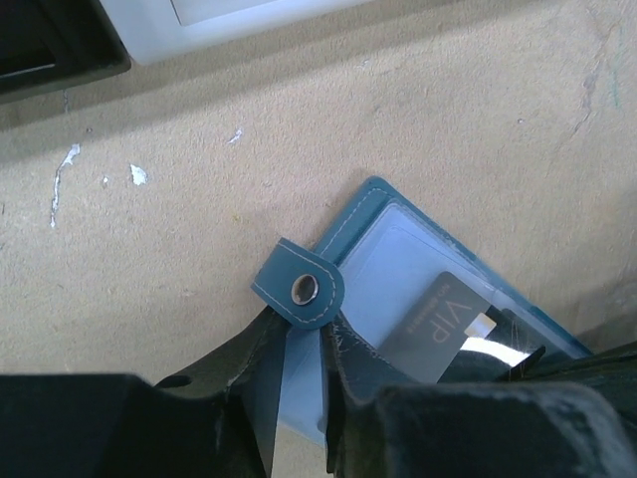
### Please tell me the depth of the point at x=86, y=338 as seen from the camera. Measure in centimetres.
14.2 centimetres

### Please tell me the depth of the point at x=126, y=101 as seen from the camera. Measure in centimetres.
13.1 centimetres

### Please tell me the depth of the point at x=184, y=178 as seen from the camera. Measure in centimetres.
13.9 centimetres

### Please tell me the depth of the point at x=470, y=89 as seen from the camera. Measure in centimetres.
15.5 centimetres

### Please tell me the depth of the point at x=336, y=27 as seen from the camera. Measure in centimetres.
14.0 centimetres

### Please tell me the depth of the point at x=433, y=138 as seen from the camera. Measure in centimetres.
15.5 centimetres

